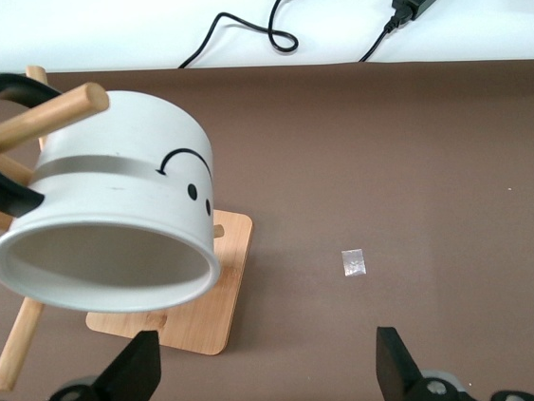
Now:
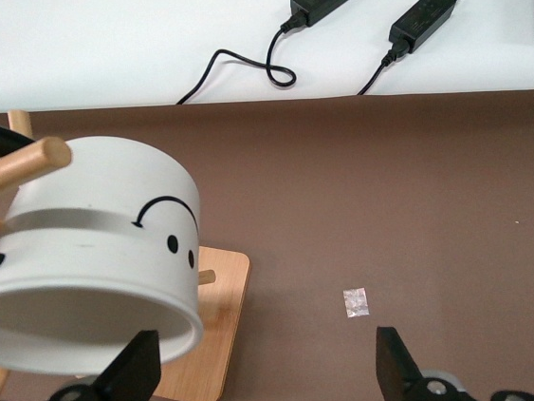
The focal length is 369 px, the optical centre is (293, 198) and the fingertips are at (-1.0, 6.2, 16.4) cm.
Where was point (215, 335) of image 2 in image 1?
[220, 292]
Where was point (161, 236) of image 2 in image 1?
[182, 184]
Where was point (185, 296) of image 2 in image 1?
[204, 238]
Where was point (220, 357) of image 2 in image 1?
[224, 312]
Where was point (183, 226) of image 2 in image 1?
[200, 177]
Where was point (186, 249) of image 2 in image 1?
[203, 197]
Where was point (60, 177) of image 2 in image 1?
[88, 126]
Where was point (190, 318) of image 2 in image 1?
[208, 258]
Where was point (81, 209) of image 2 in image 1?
[109, 156]
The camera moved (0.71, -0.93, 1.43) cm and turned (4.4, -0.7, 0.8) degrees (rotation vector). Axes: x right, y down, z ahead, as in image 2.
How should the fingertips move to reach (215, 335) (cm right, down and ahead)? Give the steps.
Match in image 1: (220, 292)
Lens distortion: small, but the point shifts too little to triangulate reliably
Estimated depth ≈ 38.9 cm
Right of the camera ≈ -8.2 cm
Down from the camera ≈ 14.6 cm
From the fingertips = (right, down, depth) - fingertips = (-8.2, 14.6, 38.9) - (-1.0, 6.2, 16.4) = (-7.2, 8.4, 22.5) cm
Is that point where the fingertips would close? no
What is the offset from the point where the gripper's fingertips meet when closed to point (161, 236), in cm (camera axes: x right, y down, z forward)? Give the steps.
Match in image 1: (182, 184)
Lens distortion: small
Without the rotation = (182, 184) rotated by (-4.4, 0.7, -0.8) degrees = (187, 214)
Disparity in x = 187 - 161 = 26 px
Pixels from centre = 187 - 293 = -106 px
Depth = (focal length × move right - pixels from centre × move ahead) / disparity = (369 × 0.71 - (-106) × 1.43) / 26 = (261.99 - (-151.58)) / 26 = 413.57 / 26 = 15.9 cm
Right of the camera = (x - centre x) × depth / focal length = (161 - 293) × 15.9 / 369 = -5.7 cm
Down from the camera = (y - centre y) × depth / focal length = (236 - 198) × 15.9 / 369 = 1.6 cm
From the fingertips = (right, down, depth) - fingertips = (-5.7, 1.6, 15.9) - (-1.0, 6.2, 16.4) = (-4.7, -4.6, -0.5) cm
Is that point where the fingertips would close? no
